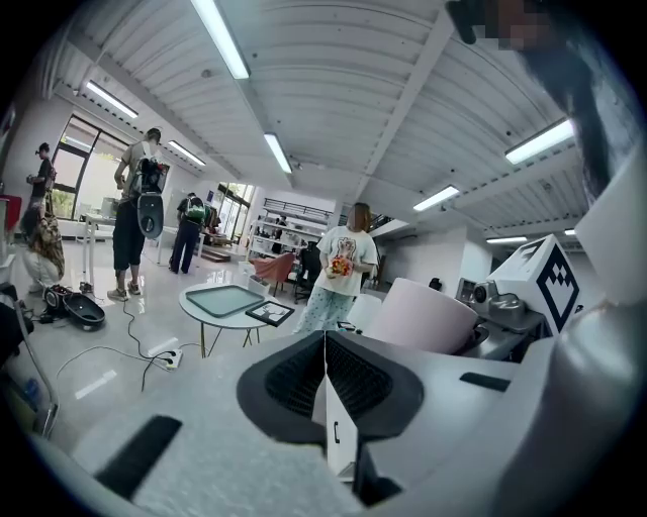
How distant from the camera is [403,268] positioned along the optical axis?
18.213ft

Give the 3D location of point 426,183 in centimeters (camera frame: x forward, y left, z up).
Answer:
(248.7, -196.9, 141.1)

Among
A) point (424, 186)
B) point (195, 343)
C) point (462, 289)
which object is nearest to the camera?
point (195, 343)

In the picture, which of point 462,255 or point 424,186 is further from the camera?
point 462,255

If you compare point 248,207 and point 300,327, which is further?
point 248,207

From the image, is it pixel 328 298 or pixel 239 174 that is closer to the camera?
pixel 328 298

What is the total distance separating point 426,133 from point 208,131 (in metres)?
3.814

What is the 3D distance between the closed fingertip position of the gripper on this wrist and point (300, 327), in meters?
1.396

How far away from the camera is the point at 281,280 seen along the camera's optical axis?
264.9cm

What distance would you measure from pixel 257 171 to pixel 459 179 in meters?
4.719

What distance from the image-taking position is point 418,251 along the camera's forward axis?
5.152 m

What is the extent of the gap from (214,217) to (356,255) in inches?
230.55

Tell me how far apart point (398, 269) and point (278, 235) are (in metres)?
4.598

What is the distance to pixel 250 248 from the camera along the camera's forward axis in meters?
3.694

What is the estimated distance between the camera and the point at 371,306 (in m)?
0.869

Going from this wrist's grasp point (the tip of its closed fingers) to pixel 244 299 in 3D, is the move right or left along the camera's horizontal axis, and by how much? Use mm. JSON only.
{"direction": "left", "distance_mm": 397}

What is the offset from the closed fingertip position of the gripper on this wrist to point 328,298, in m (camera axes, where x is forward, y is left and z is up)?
(1.231, -0.022, -0.332)

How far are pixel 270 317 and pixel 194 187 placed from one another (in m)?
5.854

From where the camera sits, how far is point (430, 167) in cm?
203.1

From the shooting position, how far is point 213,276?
2639mm

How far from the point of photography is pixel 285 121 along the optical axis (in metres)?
1.874

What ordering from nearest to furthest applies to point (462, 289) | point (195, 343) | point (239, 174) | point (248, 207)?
point (195, 343) → point (462, 289) → point (239, 174) → point (248, 207)

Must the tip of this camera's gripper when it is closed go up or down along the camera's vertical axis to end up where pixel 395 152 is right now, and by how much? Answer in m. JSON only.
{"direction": "up", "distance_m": 1.691}

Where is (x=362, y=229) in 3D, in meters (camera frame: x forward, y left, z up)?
(1.357, -0.343, 0.237)

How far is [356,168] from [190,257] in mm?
3610

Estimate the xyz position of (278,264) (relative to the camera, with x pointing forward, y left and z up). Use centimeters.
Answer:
(255.3, 79.1, -14.5)

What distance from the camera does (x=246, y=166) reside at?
11.633 feet
